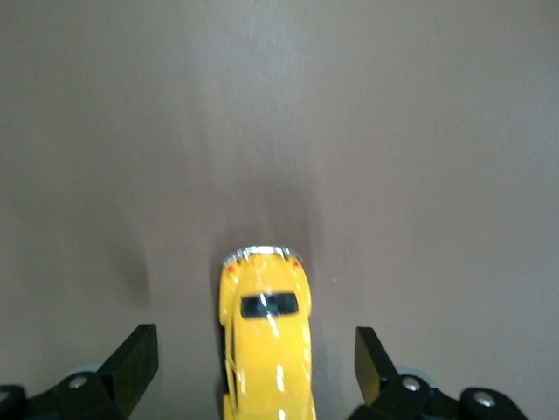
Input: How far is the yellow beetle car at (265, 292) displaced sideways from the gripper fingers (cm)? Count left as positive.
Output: -0.3
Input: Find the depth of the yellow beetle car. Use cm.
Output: 15.3
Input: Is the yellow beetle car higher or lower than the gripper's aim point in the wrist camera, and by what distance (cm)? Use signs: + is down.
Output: -2.4
